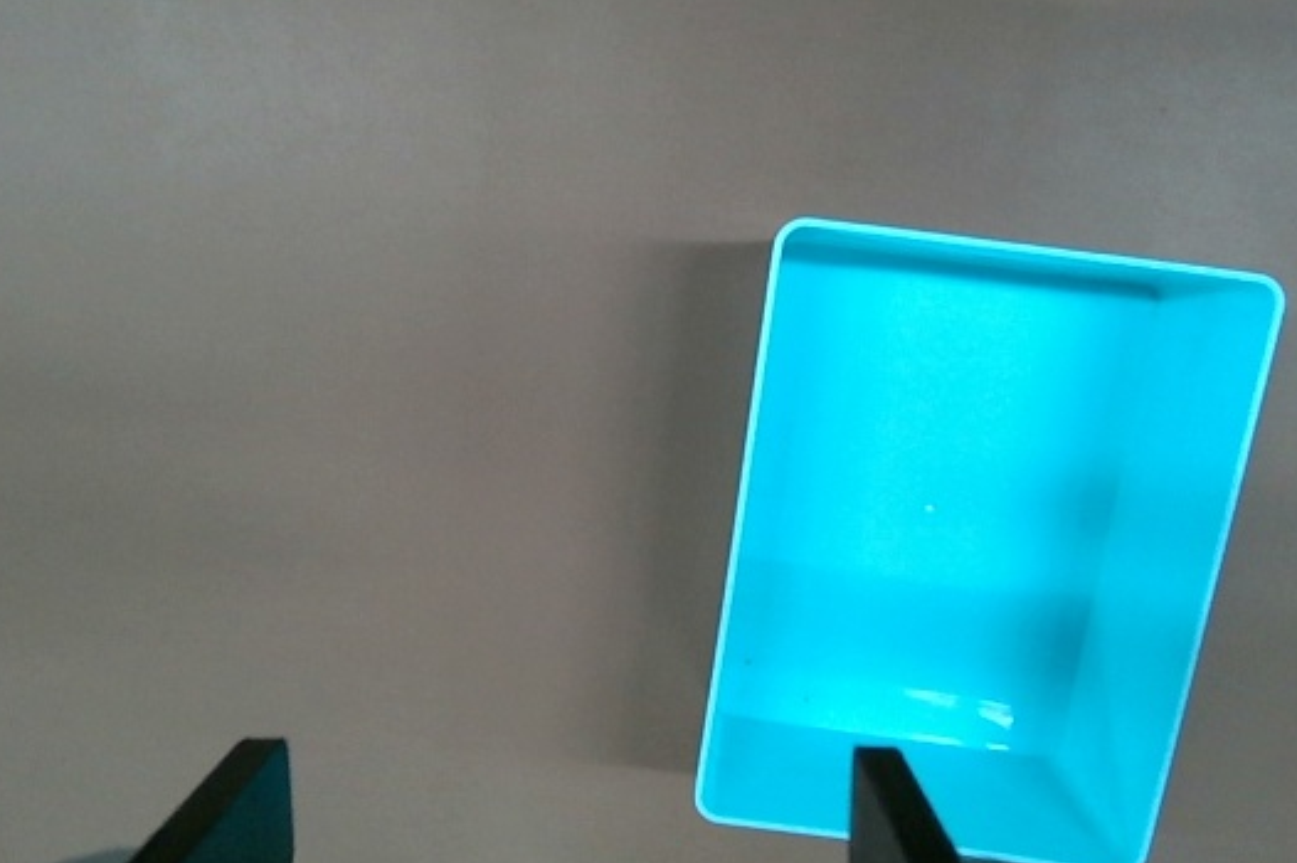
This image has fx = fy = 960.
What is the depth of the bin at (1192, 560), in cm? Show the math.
Actual span ≈ 24.2 cm
Edges: (736, 512), (1217, 581)
Span in the image = sqrt((1217 - 736)^2 + (581 - 512)^2) = 486 px
Distance from the camera = focal length * actual span / span in the image = 960 * 24.2 / 486 = 47.8 cm
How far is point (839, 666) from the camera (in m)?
0.565
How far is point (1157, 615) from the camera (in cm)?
47.7
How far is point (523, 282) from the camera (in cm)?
54.0
